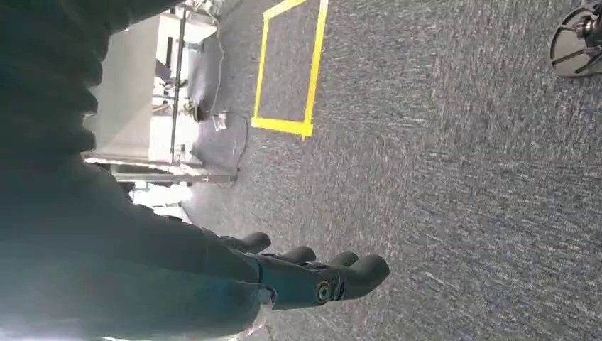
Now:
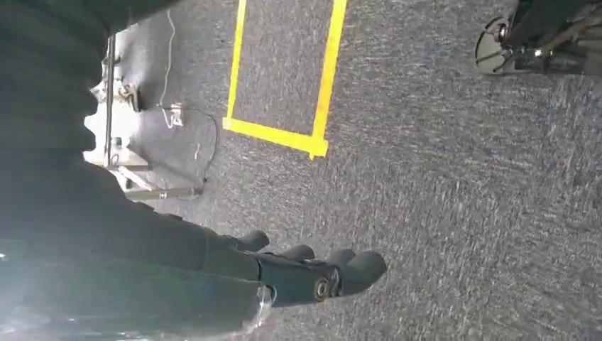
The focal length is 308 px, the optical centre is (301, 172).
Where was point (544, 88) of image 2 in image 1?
out of view
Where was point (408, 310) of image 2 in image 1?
out of view
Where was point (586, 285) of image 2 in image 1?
out of view
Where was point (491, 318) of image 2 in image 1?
out of view
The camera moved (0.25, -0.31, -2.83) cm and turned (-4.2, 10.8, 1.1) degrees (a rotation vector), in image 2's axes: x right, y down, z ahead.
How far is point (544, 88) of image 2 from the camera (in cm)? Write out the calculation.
Same point in image 1: out of view, so can't triangulate
Estimated depth: about 43.7 cm
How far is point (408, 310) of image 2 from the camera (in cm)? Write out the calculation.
Same point in image 1: out of view, so can't triangulate
Estimated depth: about 54.3 cm
